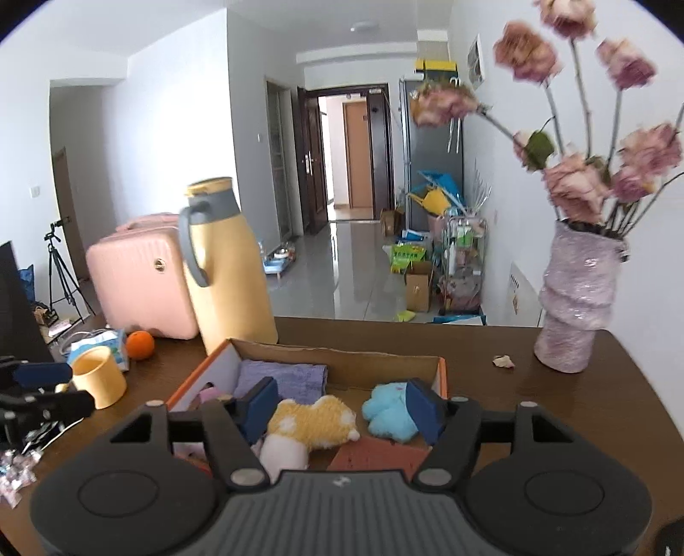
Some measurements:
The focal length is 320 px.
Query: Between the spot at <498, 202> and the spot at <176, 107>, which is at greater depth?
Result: the spot at <176, 107>
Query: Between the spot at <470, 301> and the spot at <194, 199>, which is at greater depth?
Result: the spot at <470, 301>
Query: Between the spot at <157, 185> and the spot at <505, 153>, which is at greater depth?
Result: the spot at <157, 185>
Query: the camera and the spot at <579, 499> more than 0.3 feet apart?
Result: no
